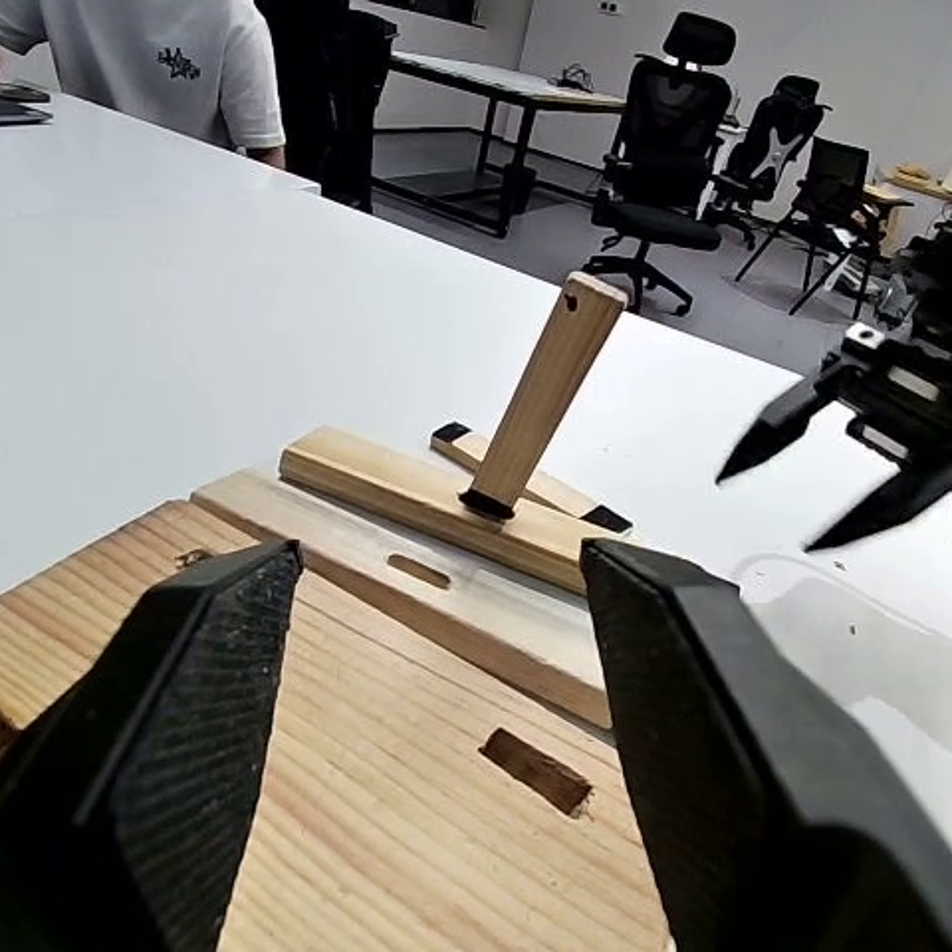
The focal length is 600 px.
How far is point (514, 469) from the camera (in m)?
0.284
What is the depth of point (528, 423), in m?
0.270
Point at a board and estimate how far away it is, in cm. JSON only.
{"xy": [512, 629], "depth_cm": 24.5}
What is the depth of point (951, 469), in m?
0.242
